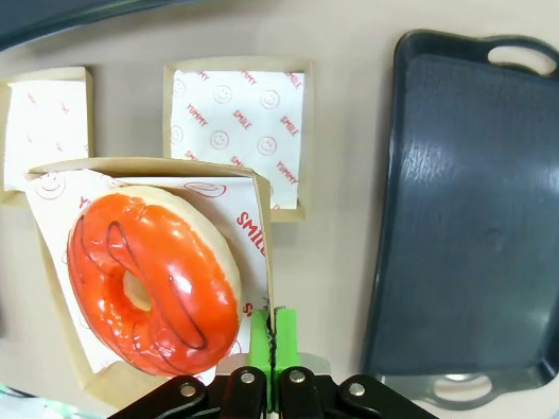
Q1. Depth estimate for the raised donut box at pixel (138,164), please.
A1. Around 15.2 centimeters.

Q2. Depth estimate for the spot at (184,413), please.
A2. Around 8.8 centimeters.

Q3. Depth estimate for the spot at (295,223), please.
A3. Around 38.1 centimeters.

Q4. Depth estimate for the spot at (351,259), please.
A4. Around 38.7 centimeters.

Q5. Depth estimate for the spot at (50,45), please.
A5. Around 34.3 centimeters.

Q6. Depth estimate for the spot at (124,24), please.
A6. Around 33.7 centimeters.

